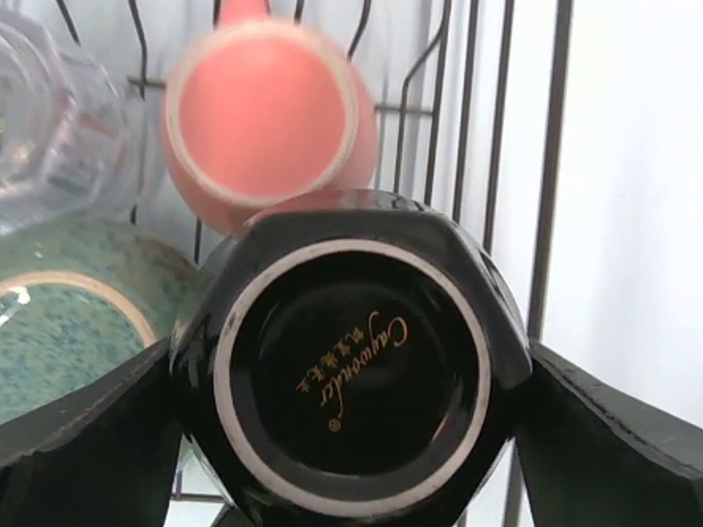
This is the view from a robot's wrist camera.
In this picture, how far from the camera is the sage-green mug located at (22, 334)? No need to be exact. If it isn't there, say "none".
About 200 millimeters.
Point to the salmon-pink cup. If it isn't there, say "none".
(265, 113)
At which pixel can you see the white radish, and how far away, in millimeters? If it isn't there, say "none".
none
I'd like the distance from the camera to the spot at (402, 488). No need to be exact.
About 111 millimeters.
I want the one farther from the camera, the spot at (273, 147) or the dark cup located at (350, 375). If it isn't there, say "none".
The spot at (273, 147).
